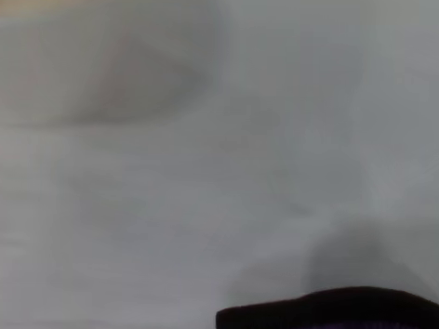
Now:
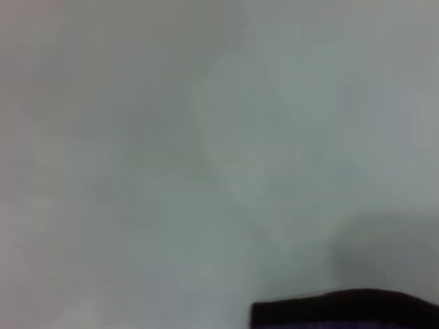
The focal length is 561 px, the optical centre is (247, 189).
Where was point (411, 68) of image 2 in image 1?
out of view
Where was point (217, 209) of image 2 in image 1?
out of view
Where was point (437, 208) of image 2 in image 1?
out of view
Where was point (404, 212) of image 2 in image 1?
out of view
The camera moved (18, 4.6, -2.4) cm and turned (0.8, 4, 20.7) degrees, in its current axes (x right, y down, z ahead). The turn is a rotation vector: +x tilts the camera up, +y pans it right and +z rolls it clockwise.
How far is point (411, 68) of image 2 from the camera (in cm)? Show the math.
Same point in image 1: out of view, so can't triangulate
Estimated depth ≈ 24.6 cm
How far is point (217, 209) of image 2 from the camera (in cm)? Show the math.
Same point in image 1: out of view, so can't triangulate
Estimated depth ≈ 23.1 cm
